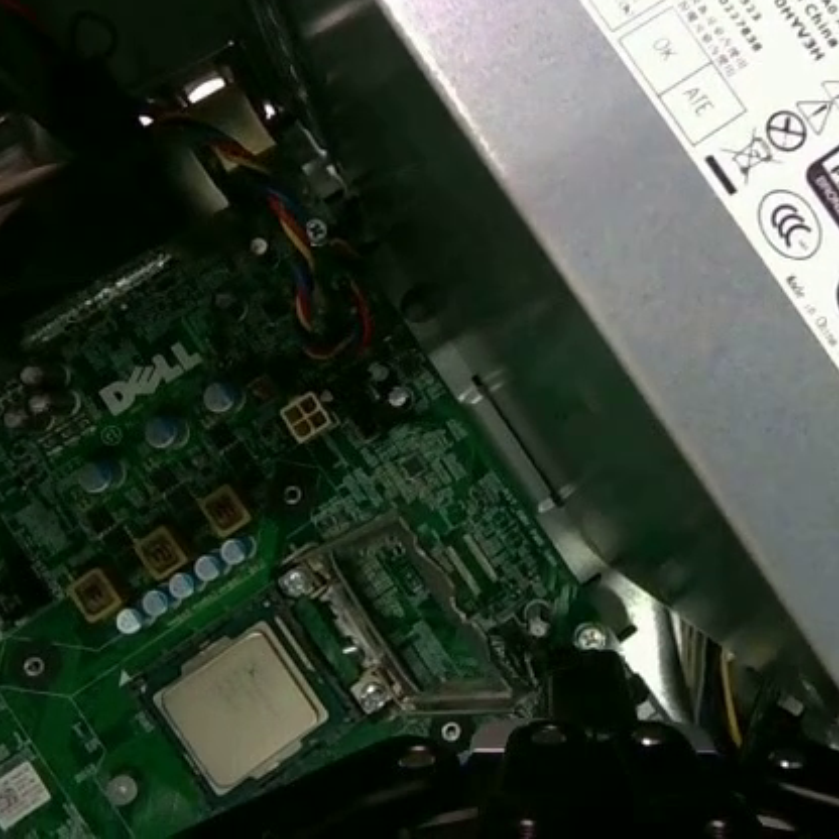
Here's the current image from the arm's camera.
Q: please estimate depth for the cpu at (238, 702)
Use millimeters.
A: Its depth is about 199 mm.
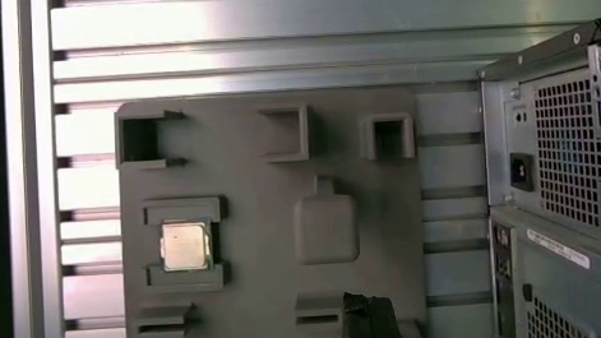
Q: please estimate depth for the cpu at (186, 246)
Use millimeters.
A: Its depth is about 352 mm.
